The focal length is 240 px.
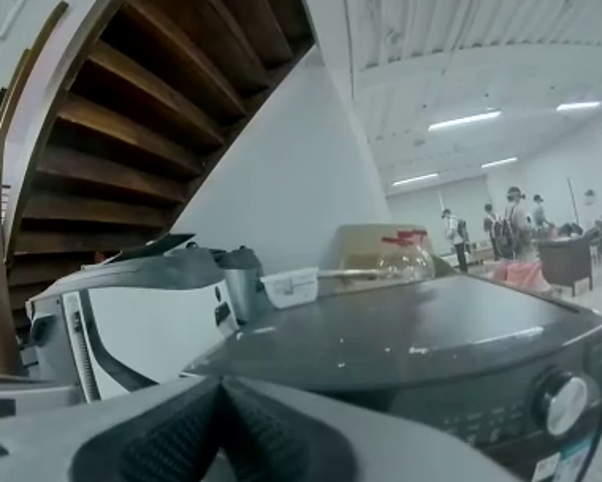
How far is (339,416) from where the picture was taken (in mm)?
70

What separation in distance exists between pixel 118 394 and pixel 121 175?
1.252m

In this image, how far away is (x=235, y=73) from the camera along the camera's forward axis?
143.5 centimetres

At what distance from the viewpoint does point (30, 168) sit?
0.593 m

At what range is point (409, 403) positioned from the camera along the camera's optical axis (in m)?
0.210

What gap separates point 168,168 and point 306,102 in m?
1.146

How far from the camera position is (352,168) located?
1768mm

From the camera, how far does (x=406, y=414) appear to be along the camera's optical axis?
0.210 metres

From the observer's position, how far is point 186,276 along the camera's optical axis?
0.576m

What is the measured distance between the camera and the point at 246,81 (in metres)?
1.553

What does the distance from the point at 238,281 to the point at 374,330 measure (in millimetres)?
919

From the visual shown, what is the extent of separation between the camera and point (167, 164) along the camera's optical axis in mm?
1408

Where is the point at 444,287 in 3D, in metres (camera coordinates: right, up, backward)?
(0.351, -0.104, -0.571)

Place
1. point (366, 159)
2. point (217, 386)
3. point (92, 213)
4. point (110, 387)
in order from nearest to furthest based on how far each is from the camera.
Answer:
point (217, 386) < point (110, 387) < point (92, 213) < point (366, 159)

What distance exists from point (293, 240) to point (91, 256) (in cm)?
150.4

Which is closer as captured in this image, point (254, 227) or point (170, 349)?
point (170, 349)

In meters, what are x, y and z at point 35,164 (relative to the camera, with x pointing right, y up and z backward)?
(-1.092, 0.381, -0.605)

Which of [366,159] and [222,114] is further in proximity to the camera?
[366,159]

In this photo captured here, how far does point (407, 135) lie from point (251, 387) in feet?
15.684

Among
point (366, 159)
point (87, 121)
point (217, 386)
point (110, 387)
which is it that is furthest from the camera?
point (366, 159)

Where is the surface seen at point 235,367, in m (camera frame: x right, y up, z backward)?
(-0.084, -0.177, -0.300)

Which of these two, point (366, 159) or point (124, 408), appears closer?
point (124, 408)

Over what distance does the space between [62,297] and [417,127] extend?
4.772m
